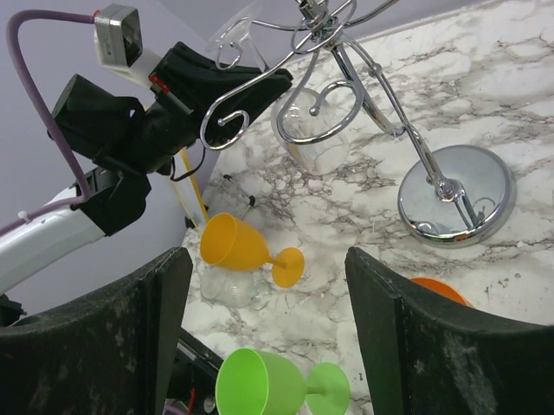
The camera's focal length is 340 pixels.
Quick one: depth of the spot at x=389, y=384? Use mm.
Approximately 89 mm.
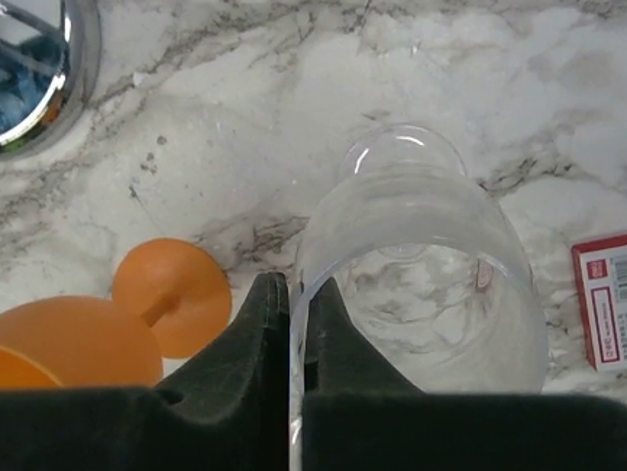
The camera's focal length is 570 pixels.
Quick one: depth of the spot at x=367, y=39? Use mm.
Approximately 303 mm.
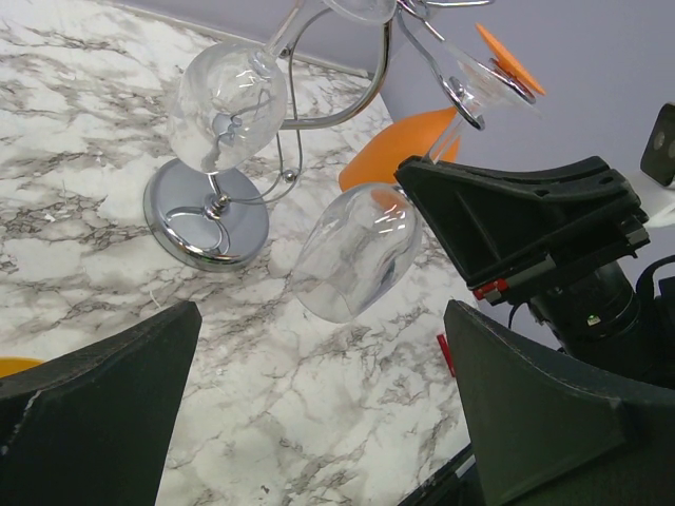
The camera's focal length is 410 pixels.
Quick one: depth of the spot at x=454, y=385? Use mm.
Approximately 644 mm.
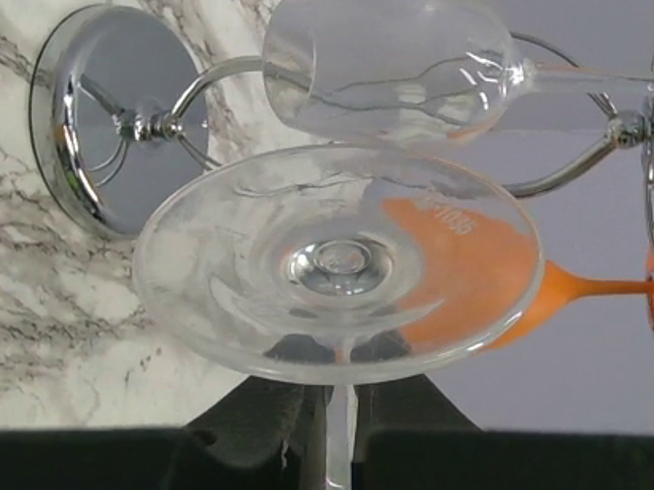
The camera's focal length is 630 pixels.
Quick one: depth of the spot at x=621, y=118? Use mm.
Approximately 300 mm.
